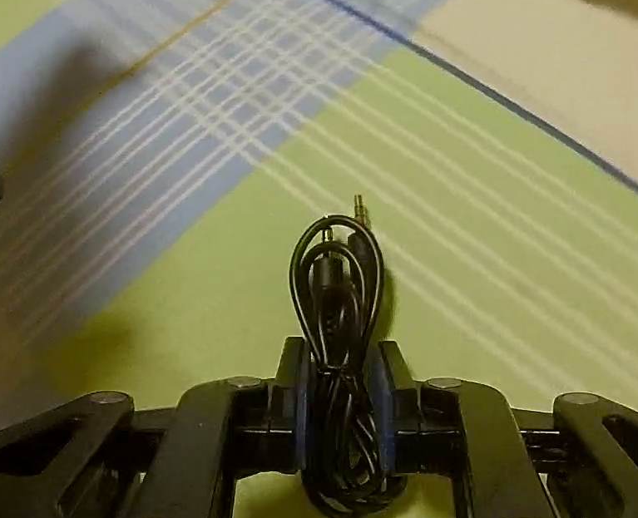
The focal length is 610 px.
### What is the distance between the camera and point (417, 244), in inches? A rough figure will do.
~7 inches.

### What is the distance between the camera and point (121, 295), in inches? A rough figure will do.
~7 inches.

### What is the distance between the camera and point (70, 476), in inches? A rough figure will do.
~3 inches.

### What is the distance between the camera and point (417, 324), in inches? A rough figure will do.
~7 inches.

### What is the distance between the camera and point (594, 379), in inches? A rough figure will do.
~6 inches.

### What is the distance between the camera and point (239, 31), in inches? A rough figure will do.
~9 inches.

